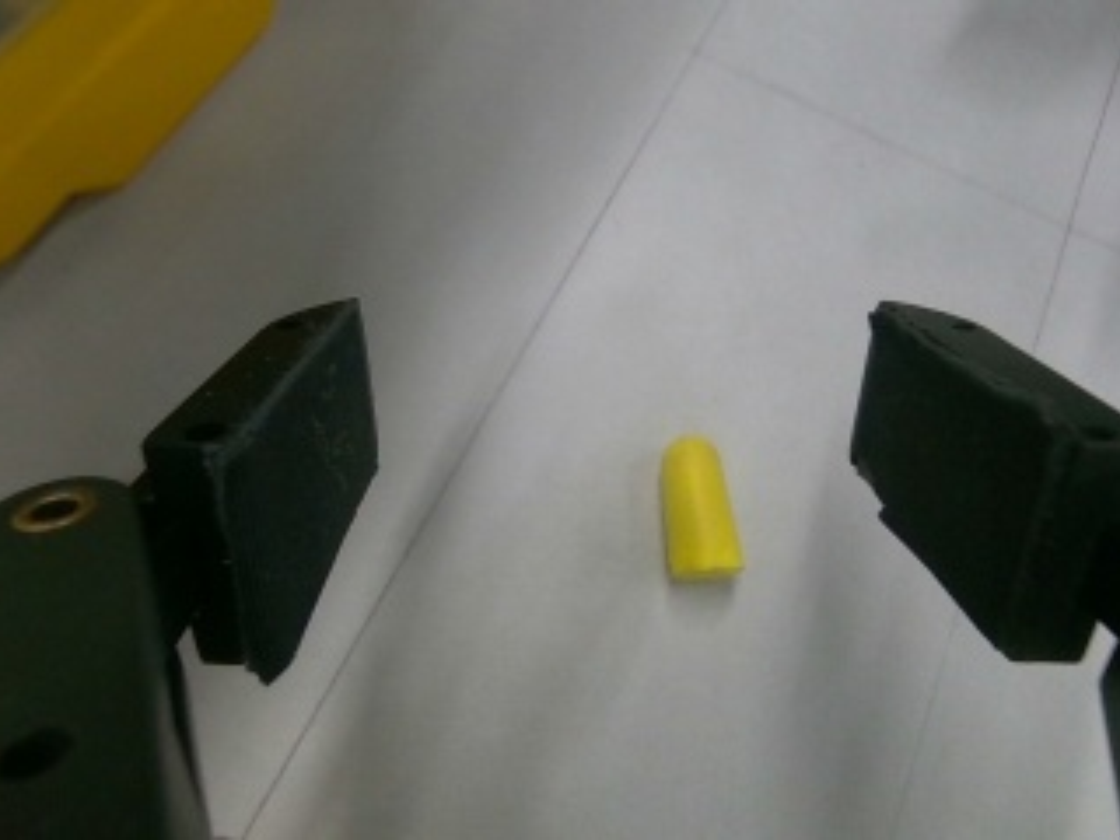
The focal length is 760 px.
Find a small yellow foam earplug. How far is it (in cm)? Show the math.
Location: (705, 554)
Endpoints: (691, 438), (707, 580)
Size in the image = √((707 - 691)² + (580 - 438)²) = 143 px
Actual size ≈ 2.4 cm
Distance from the camera = focal length × actual size / size in the image = 760 × 2.4 / 143 = 12.8 cm
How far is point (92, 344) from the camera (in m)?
0.14
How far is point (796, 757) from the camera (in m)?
0.12
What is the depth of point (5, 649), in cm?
5.7
